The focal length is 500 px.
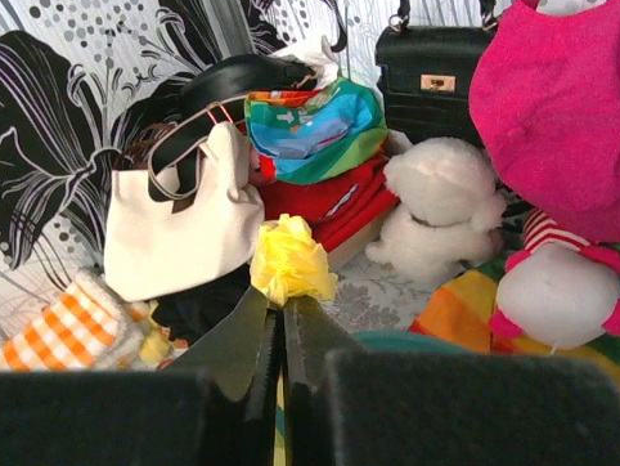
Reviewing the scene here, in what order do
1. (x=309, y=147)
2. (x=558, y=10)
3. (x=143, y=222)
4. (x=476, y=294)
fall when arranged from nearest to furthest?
1. (x=558, y=10)
2. (x=476, y=294)
3. (x=309, y=147)
4. (x=143, y=222)

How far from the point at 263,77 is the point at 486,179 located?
0.34 meters

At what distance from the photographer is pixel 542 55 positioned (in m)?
0.41

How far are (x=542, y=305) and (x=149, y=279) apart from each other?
529 mm

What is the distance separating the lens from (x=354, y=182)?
0.71m

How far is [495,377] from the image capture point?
3.5 cm

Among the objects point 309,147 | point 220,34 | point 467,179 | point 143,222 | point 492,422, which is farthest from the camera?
point 220,34

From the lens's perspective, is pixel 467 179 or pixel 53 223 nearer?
pixel 467 179

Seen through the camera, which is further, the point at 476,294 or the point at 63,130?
the point at 63,130

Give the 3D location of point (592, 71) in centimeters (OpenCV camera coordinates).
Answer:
(21.2, -12.2, 38.3)

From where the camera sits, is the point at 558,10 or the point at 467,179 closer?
the point at 558,10

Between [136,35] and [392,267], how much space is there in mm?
522

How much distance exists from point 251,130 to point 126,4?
0.913 ft

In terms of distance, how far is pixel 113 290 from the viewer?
2.535 feet

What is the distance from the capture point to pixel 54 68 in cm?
66.8

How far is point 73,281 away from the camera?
0.78m

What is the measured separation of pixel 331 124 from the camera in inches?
28.51

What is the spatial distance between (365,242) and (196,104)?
1.080 ft

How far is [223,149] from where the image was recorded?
2.211 ft

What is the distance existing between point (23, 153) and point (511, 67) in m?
0.63

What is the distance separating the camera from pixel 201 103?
29.12 inches

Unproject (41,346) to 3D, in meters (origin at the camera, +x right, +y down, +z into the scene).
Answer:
(-0.398, 0.169, 0.719)

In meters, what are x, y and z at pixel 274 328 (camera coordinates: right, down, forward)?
(-0.007, 0.019, 0.100)
